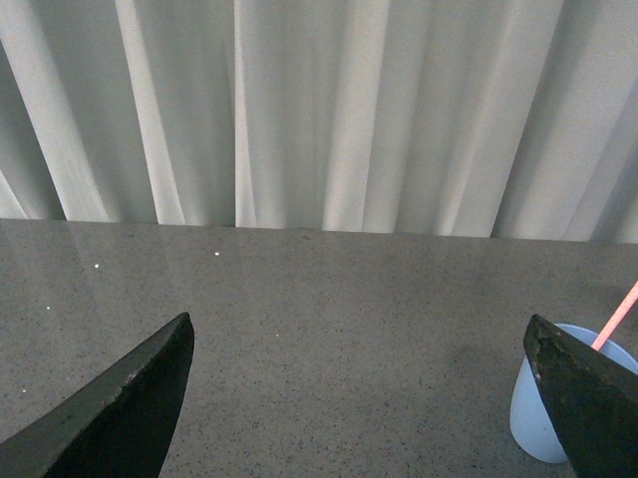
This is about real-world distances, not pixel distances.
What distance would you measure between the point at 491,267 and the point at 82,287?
0.575 meters

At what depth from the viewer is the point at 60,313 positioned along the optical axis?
47.8cm

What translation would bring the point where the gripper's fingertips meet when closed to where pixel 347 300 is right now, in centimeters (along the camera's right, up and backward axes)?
(2.8, -5.0, -41.3)

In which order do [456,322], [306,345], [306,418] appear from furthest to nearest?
1. [456,322]
2. [306,345]
3. [306,418]

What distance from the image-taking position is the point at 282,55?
20.67 inches

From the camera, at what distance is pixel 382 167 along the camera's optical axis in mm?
600

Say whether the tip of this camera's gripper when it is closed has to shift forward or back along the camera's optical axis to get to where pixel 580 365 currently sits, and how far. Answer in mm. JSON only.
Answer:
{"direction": "back", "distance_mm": 23}

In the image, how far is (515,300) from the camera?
0.526 metres

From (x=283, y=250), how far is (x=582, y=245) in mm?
492

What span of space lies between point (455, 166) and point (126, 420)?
0.608 metres

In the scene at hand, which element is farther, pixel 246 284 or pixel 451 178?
pixel 451 178

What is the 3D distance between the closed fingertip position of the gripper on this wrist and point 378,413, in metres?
0.311

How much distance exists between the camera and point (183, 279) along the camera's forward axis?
0.542 metres

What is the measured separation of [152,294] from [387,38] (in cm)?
44.2

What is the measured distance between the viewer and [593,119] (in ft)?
1.762

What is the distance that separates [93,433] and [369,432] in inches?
13.30

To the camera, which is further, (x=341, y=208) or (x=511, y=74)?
(x=341, y=208)

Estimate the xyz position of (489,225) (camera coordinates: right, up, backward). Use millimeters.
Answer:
(284, 32, -656)

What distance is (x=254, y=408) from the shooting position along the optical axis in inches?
14.79

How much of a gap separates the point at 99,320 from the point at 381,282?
359 mm

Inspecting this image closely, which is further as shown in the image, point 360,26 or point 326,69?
point 326,69

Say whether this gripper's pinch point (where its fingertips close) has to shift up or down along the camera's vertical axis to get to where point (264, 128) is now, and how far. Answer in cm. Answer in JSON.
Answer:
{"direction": "up", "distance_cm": 18.5}

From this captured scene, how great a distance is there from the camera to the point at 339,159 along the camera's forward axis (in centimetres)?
59.8

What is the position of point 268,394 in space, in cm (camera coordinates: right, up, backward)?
(-4.9, -14.8, -39.0)

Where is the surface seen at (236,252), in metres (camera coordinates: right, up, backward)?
(-0.124, -0.012, -0.604)

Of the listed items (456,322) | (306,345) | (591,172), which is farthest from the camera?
(591,172)

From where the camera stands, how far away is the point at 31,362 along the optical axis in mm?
414
